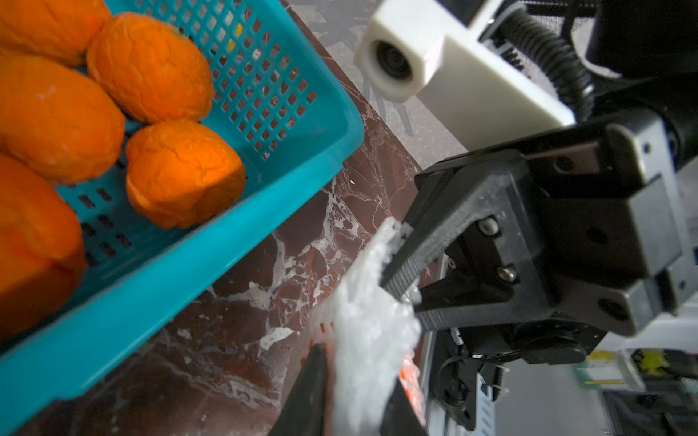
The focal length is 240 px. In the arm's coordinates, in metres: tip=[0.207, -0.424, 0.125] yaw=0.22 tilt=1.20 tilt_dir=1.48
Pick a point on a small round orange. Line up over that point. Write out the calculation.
Small round orange: at (61, 120)
Going straight down, the gripper lands at: (247, 376)
Offset right in the picture ≈ -0.130 m
Offset up in the picture ≈ 0.087 m
Picture right, in the arm's axes = (cos(yaw), sin(yaw)) = (cos(0.22), sin(0.22)) = (0.976, 0.218)
Picture up, in the arm's axes = (-sin(yaw), cos(yaw)) = (-0.218, 0.976)
Move = offset right × picture right + offset up × picture up = -0.130 × (0.976, 0.218) + 0.087 × (-0.218, 0.976) = (-0.146, 0.057) m
Target = tip + move = (0.207, -0.424) + (-0.146, 0.057) = (0.061, -0.367) m
Distance to move = √((-0.146)² + 0.057²) = 0.157 m
Already lined up (within 0.02 m)? 0.157 ≥ 0.02, so no
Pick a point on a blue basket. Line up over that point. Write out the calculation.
Blue basket: at (284, 115)
Going straight down, the gripper lands at: (247, 376)
Offset right in the picture ≈ -0.033 m, after correcting for the viewing angle (in raw pixels, the point is right of the landing spot)
Offset up in the picture ≈ 0.172 m
Picture right, in the arm's axes = (cos(yaw), sin(yaw)) = (cos(0.22), sin(0.22)) = (0.976, 0.218)
Picture up, in the arm's axes = (-sin(yaw), cos(yaw)) = (-0.218, 0.976)
Move = offset right × picture right + offset up × picture up = -0.033 × (0.976, 0.218) + 0.172 × (-0.218, 0.976) = (-0.070, 0.161) m
Target = tip + move = (0.207, -0.424) + (-0.070, 0.161) = (0.137, -0.263) m
Distance to move = √((-0.070)² + 0.161²) = 0.176 m
Already lined up (within 0.02 m)? 0.176 ≥ 0.02, so no
